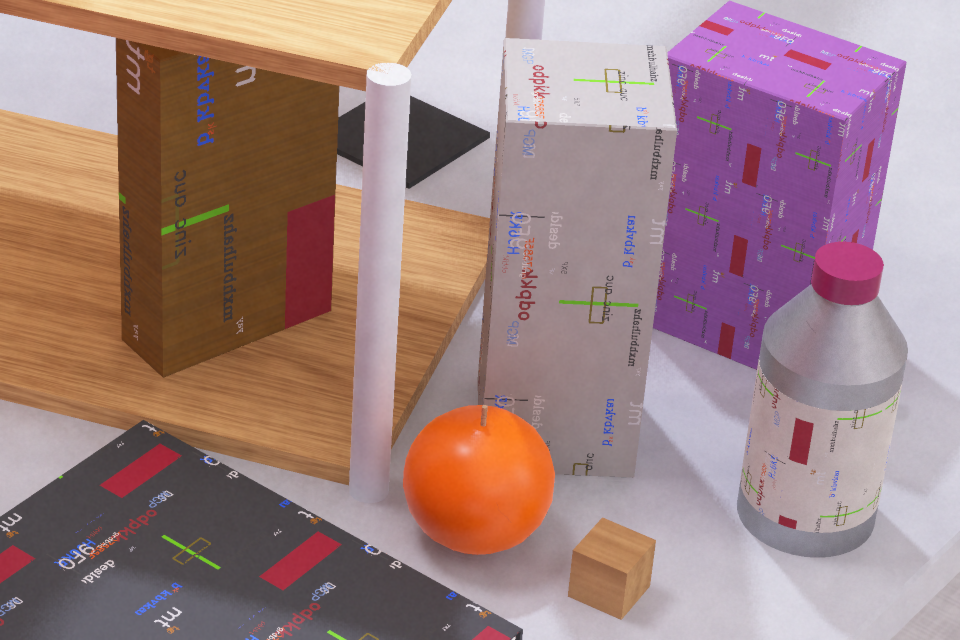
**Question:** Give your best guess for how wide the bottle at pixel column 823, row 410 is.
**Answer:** about 6.4 cm

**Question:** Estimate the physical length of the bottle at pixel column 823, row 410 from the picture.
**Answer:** about 15.0 cm

